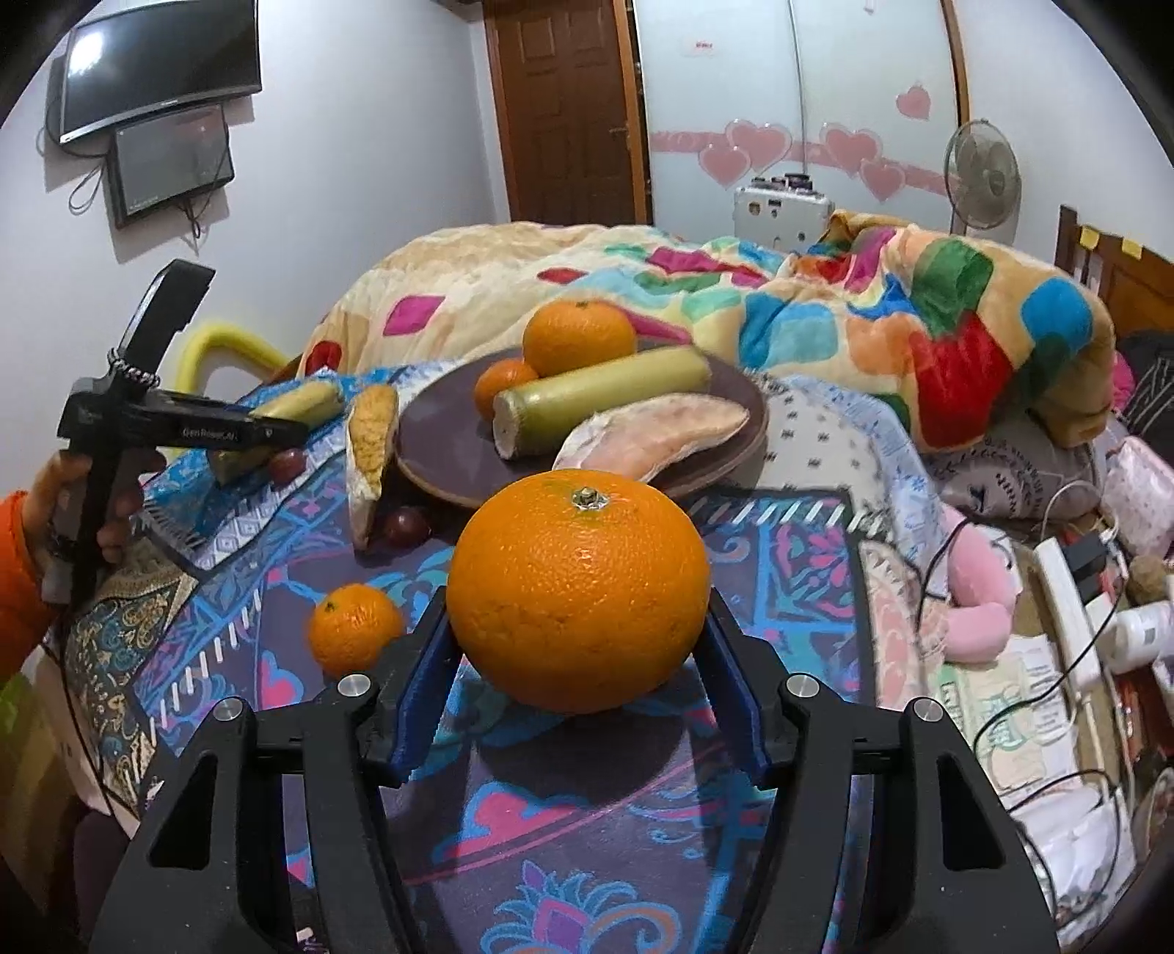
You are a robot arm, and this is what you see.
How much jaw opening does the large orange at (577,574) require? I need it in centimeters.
5.4cm
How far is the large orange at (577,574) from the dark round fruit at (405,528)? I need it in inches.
4.7in
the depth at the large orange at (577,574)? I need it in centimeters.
8.2cm
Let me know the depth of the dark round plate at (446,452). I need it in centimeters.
22.3cm
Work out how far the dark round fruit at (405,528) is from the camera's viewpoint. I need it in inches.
7.0in
